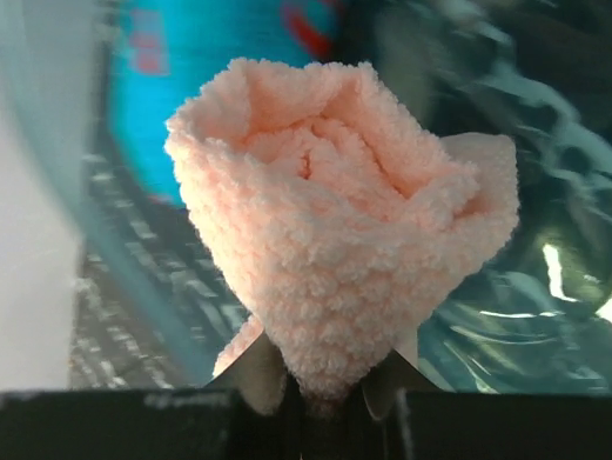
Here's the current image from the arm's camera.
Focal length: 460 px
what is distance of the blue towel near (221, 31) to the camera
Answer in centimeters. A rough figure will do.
15cm.

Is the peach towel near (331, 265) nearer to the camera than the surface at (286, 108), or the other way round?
The peach towel near (331, 265).

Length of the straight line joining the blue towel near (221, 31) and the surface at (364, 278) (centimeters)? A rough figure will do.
11cm.

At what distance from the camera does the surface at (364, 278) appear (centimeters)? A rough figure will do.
8cm.

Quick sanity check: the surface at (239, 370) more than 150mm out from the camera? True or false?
False.

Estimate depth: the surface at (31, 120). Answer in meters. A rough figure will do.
0.33m.

